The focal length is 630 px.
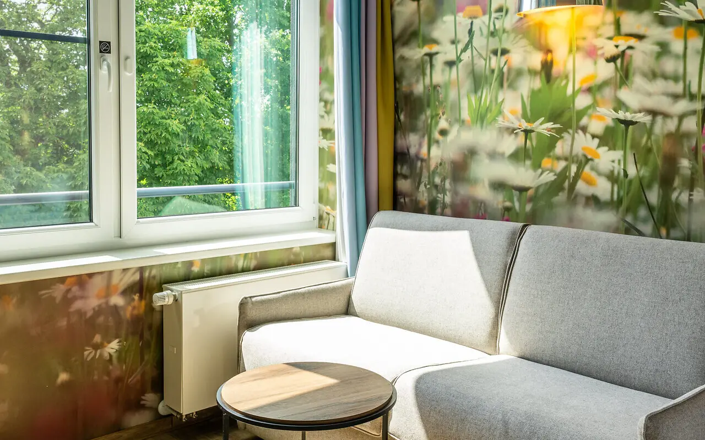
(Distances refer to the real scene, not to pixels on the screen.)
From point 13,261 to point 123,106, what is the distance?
753 millimetres

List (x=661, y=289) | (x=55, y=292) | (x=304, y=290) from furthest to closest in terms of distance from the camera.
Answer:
(x=304, y=290) > (x=55, y=292) > (x=661, y=289)

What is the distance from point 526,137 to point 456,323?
34.3 inches

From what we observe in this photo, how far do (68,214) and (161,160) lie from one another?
47cm

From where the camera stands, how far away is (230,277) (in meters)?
2.75

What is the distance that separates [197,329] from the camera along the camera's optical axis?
2.53m

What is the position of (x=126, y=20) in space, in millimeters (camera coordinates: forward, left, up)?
(2594, 936, 828)

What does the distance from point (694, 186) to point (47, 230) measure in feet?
7.91

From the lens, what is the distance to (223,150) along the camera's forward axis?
3018mm

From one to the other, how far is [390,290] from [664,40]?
1416 mm

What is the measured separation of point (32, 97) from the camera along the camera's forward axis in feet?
7.87

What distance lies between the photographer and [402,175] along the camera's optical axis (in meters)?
3.20

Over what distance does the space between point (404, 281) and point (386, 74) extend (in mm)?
1125

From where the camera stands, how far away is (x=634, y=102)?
2.34 m

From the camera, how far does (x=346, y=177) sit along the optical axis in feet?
9.96

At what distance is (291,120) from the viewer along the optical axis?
131 inches

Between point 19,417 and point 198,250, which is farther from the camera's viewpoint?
point 198,250

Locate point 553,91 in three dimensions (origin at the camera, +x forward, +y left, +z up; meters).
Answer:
(2.57, -0.83, 0.53)

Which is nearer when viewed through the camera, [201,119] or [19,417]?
[19,417]

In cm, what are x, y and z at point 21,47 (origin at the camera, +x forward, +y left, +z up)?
(235, 125, 65)

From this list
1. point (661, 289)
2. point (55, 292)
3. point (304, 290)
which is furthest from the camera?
point (304, 290)

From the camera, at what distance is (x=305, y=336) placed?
2391 millimetres

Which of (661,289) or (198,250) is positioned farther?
(198,250)
